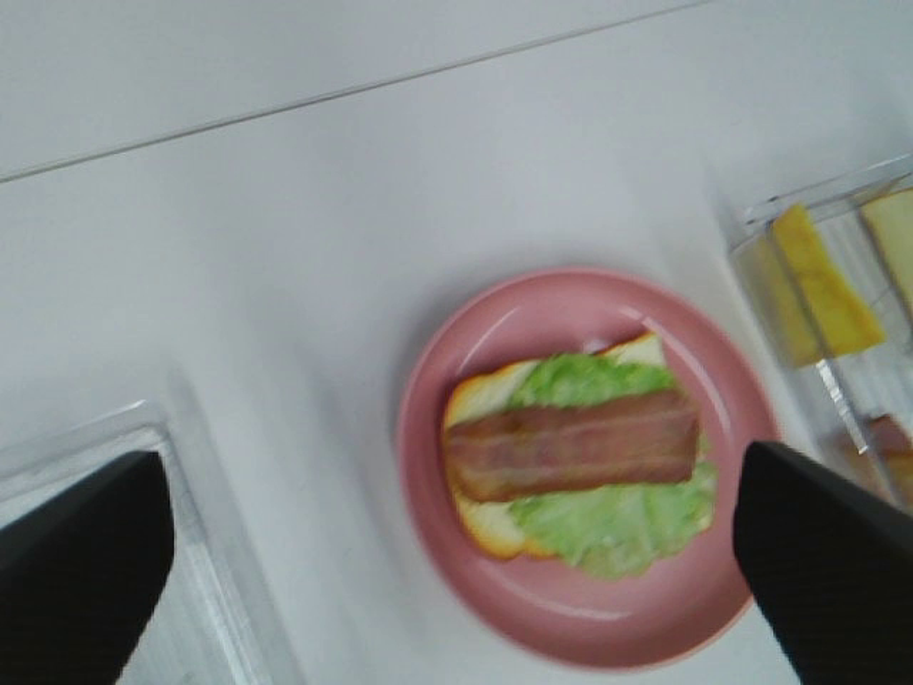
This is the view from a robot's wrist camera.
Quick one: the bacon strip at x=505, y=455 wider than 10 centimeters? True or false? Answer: False
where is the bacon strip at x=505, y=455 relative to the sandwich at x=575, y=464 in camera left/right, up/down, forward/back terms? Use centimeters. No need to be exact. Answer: 4 centimeters left, then 1 centimeter up, then 1 centimeter back
